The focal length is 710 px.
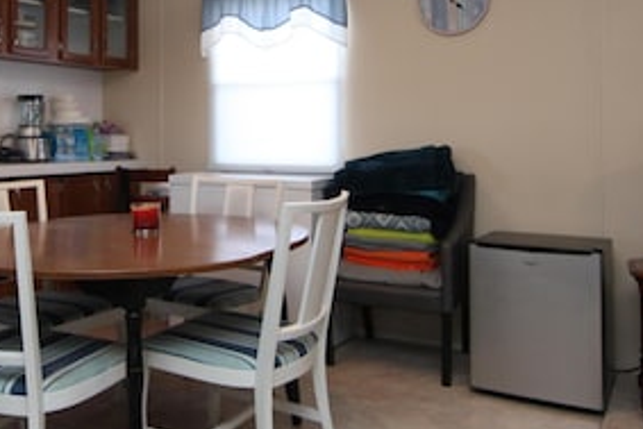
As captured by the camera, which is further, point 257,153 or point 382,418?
point 257,153

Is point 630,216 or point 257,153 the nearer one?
point 630,216

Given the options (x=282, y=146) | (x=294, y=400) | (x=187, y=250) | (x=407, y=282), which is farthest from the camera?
(x=282, y=146)

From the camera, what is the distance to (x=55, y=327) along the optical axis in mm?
2403

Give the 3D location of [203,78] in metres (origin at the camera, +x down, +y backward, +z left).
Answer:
(-0.87, -4.41, 0.75)

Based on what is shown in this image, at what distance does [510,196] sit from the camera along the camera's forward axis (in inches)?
149

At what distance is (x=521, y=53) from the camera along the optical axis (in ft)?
12.1

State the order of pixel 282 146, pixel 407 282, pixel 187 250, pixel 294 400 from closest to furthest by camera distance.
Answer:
pixel 187 250 → pixel 294 400 → pixel 407 282 → pixel 282 146

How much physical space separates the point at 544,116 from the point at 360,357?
1.47 metres

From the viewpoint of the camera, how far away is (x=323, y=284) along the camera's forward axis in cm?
232

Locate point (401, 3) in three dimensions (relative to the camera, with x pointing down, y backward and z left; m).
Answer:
(-1.15, -3.88, -0.42)

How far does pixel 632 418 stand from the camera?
10.3 feet

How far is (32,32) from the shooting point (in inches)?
150

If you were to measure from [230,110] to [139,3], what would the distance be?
1.04 metres

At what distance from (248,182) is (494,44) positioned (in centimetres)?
147

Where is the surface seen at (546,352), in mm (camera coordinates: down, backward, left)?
(522, -3172, -847)

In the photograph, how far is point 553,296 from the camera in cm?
315

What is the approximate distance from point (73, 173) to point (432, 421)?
2.27 meters

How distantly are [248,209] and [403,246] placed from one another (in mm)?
737

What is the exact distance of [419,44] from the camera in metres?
3.87

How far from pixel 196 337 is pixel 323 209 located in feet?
1.84

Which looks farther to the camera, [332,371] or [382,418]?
[332,371]

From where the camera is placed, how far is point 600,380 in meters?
3.13
